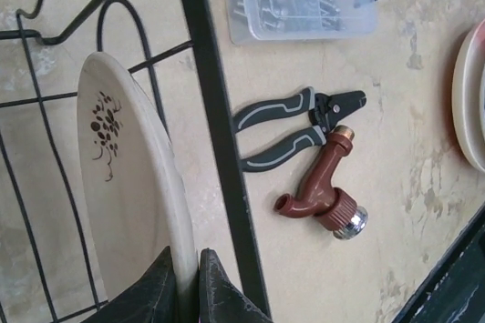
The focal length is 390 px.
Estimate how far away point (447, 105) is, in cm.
49.7
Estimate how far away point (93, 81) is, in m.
0.161
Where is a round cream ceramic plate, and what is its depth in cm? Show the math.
Location: (478, 41)
Edge pixels: (474, 166), (484, 19)
Size in the image = √((484 - 474)² + (166 - 19)²) = 147 px
Real size ≈ 17.9 cm
Distance from the camera = focal length · real size / size in the image = 390 · 17.9 / 147 = 47.5 cm
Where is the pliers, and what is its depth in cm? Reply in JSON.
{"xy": [327, 107], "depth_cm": 37.3}
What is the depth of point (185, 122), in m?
0.304
